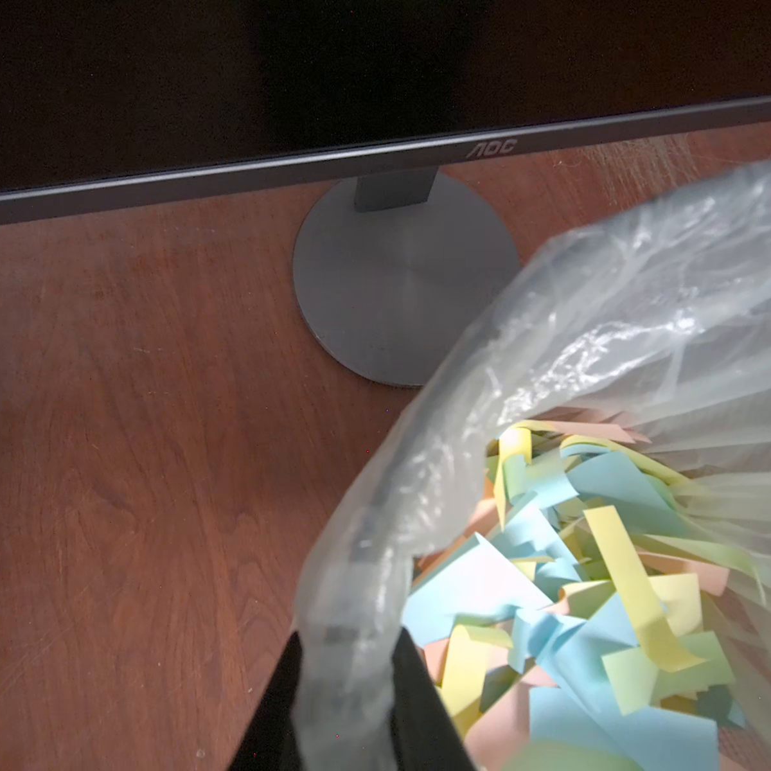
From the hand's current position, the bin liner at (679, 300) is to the right.
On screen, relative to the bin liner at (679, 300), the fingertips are lower.
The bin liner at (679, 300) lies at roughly 106 millimetres from the camera.
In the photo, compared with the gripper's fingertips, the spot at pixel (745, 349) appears higher.
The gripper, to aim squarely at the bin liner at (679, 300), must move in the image up.
